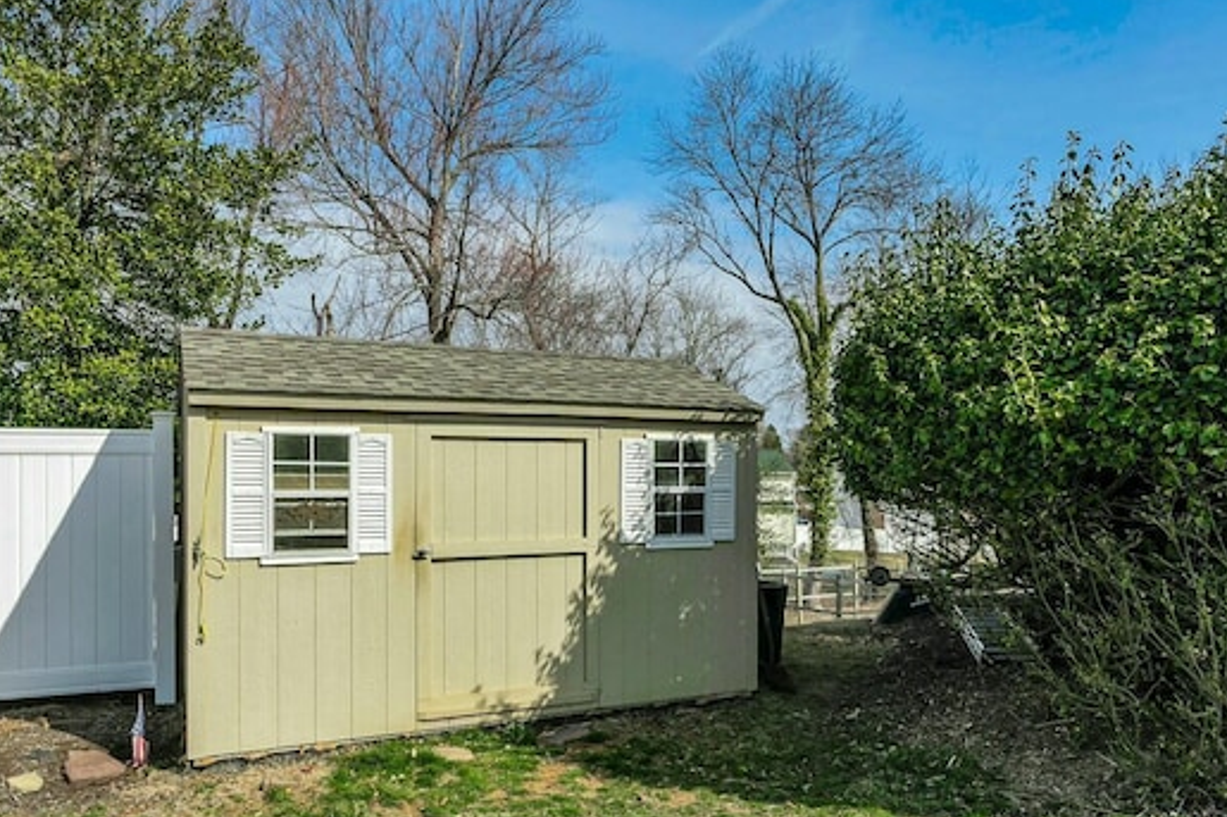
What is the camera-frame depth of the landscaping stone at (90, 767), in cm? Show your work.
Edge pixels: (62, 767), (126, 767)
Physical span parallel to the image plane ≈ 36.6 cm
Apparent span = 126 - 62 = 64 px
Focal length ≈ 880 px
Distance from the camera = focal length * physical span / apparent span = 880 * 36.6 / 64 = 503.2 cm
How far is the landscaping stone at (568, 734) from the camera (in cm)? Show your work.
Edge pixels: (537, 741), (592, 729)
Physical span parallel to the image plane ≈ 37.8 cm
Apparent span = sqrt((592 - 537)^2 + (741 - 729)^2) = 56 px
Distance from the camera = focal length * physical span / apparent span = 880 * 37.8 / 56 = 594.0 cm
